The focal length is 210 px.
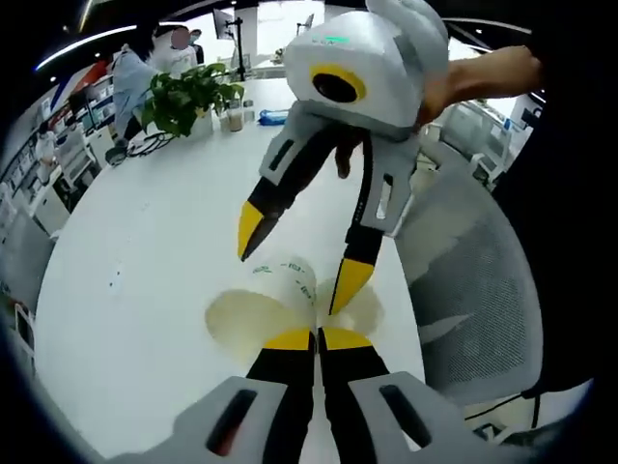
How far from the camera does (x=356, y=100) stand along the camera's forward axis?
78mm

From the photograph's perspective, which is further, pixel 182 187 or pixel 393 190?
pixel 182 187

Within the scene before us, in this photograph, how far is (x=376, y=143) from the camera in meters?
0.114

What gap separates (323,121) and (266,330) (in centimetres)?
13.4

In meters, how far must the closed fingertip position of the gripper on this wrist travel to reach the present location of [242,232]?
0.083

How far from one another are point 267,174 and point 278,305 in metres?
0.094

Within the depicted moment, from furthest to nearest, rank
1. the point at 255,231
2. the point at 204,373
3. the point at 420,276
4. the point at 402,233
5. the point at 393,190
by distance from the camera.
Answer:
1. the point at 402,233
2. the point at 420,276
3. the point at 204,373
4. the point at 255,231
5. the point at 393,190

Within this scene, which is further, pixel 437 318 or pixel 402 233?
pixel 402 233

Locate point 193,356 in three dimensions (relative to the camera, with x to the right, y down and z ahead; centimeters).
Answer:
(-18.4, 19.0, 23.0)

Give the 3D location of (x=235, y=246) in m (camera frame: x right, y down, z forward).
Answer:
(-0.145, 0.028, 0.359)

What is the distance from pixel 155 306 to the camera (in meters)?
0.266

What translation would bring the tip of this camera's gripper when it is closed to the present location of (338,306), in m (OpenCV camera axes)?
(0.021, 0.005, 0.018)

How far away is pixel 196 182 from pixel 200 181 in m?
0.012

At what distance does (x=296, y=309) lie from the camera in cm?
10.0

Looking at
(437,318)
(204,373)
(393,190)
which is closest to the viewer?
(393,190)

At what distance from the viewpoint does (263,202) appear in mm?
150

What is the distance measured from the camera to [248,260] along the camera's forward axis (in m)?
0.344

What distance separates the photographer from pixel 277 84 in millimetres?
1250

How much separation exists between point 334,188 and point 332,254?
18.1 centimetres

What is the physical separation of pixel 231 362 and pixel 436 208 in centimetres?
44.6

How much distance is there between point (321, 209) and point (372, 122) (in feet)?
1.086

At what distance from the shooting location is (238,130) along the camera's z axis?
67.0cm

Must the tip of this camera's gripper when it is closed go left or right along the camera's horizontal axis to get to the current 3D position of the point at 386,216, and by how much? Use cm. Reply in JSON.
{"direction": "right", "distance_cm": 4.9}

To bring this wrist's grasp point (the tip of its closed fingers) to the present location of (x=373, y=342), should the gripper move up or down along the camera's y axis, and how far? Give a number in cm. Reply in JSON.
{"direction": "down", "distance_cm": 11.7}

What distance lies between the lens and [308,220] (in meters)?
0.407

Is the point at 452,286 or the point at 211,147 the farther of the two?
the point at 211,147

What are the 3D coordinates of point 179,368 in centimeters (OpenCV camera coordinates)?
(-20.9, 21.2, 21.1)
